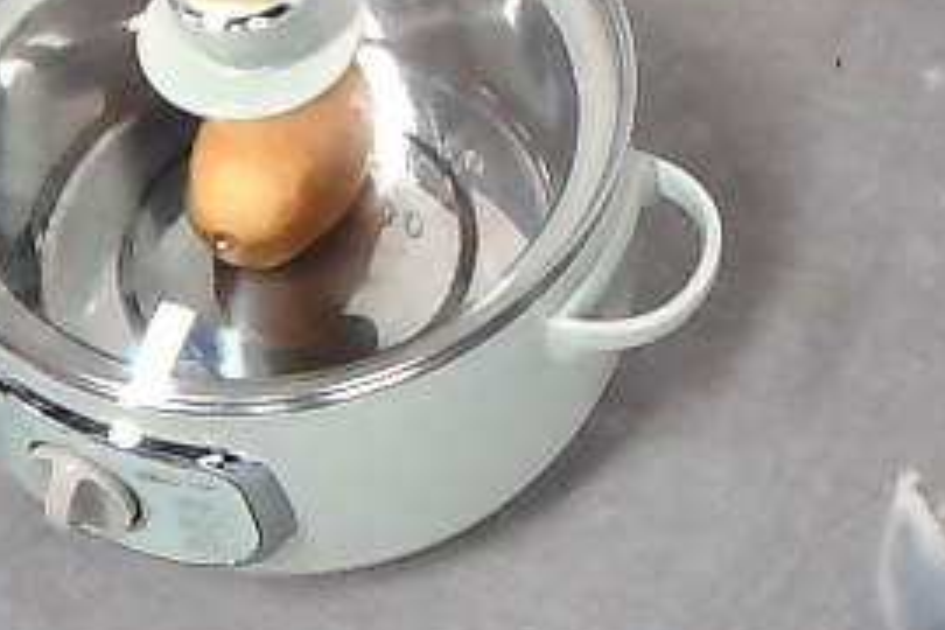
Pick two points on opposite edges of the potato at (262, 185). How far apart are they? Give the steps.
Real span ≈ 6.7 cm
Endpoints: (191, 213), (367, 146)
Apparent span = √((367 - 191)² + (213 - 146)²) = 188 px
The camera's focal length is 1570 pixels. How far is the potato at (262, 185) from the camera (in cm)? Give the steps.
Depth = focal length · real span / apparent span = 1570 · 6.7 / 188 = 56.0 cm
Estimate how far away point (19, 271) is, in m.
0.543
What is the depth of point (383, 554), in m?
0.524
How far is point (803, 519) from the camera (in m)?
0.558
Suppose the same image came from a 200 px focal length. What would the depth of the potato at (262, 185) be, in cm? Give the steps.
Depth = focal length · real span / apparent span = 200 · 6.7 / 188 = 7.1 cm
